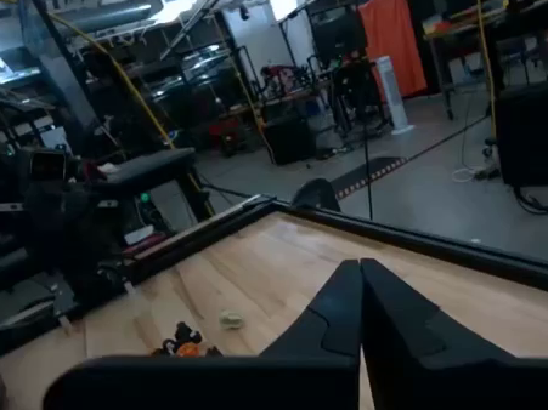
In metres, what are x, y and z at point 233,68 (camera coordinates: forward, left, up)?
(5.010, 0.478, 1.680)

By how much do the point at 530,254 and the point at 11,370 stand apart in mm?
1854

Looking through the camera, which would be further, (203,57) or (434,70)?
(203,57)

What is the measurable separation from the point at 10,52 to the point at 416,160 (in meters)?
3.67

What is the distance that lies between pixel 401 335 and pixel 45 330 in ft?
2.51

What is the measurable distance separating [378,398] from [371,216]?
104.96 inches

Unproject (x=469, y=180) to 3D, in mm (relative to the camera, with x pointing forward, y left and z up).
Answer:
(2620, -1351, 172)

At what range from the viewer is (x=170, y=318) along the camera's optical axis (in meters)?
0.57

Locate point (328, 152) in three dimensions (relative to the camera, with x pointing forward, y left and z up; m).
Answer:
(4.593, -0.642, 0.610)

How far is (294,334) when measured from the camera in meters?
0.07

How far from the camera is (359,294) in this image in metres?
0.08

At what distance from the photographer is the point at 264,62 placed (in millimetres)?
5032

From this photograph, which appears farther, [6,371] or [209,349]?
[6,371]

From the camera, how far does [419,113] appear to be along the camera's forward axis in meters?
4.96

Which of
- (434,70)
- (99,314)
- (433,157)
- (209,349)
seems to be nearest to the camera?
(209,349)

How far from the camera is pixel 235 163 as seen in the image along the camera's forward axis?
537.3 centimetres

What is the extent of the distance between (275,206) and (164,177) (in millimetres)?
482

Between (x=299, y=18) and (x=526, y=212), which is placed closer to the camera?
(x=526, y=212)

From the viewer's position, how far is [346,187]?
3391 millimetres

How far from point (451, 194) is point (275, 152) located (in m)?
2.59

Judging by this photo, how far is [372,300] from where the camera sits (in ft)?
0.27

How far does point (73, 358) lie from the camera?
566 mm

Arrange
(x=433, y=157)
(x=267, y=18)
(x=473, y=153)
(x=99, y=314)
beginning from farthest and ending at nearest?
1. (x=267, y=18)
2. (x=433, y=157)
3. (x=473, y=153)
4. (x=99, y=314)
